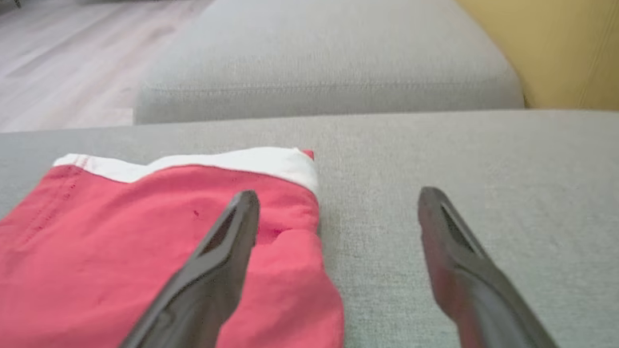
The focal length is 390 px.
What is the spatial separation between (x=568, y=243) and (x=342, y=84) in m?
0.36

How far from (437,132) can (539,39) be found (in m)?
0.32

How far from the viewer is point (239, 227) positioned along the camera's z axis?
96 mm

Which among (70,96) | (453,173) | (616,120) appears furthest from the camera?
(70,96)

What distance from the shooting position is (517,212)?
0.24 metres

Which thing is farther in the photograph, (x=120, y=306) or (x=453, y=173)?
(x=453, y=173)

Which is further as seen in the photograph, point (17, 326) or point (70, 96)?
point (70, 96)

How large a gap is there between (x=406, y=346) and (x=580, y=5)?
0.48 meters

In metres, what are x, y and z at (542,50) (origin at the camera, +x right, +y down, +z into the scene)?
(0.319, -0.169, 0.517)

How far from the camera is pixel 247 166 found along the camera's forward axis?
0.22 metres

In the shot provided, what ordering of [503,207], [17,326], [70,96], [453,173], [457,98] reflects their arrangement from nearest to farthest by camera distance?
1. [17,326]
2. [503,207]
3. [453,173]
4. [457,98]
5. [70,96]

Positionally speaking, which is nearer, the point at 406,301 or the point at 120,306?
the point at 120,306

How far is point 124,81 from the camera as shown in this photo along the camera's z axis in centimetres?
143.0

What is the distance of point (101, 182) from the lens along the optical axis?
0.23 meters

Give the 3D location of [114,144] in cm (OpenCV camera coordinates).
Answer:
(-16.5, -2.5, 34.4)

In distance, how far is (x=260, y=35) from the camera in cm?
60.4

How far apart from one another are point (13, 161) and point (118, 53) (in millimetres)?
1532

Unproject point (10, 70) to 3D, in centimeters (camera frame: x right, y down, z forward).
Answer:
(-119.5, -41.5, 161.5)

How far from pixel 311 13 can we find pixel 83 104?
0.96 m

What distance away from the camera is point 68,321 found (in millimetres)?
154

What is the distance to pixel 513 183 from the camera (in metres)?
0.26

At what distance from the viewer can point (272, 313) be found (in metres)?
0.16

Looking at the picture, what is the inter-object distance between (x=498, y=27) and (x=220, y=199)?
2.081ft
